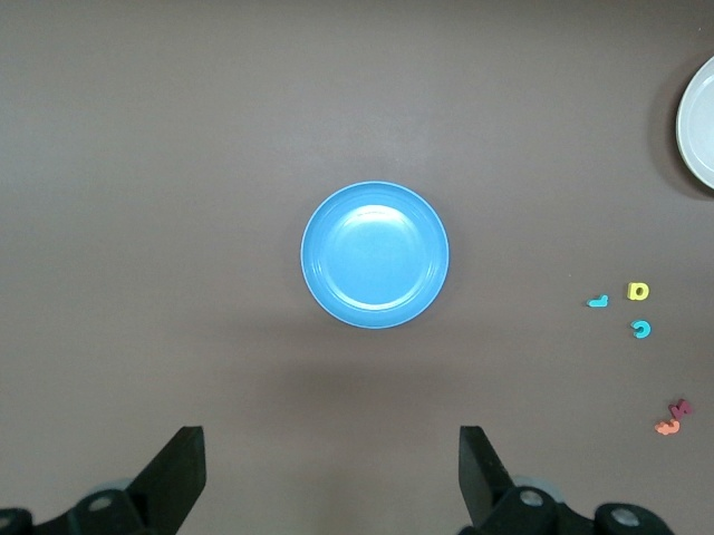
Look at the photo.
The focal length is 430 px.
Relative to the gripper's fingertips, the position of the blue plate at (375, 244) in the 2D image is higher.
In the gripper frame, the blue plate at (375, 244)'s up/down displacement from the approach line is 6.2 cm up.
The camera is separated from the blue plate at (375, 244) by 59.0 cm.
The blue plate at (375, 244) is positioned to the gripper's right.
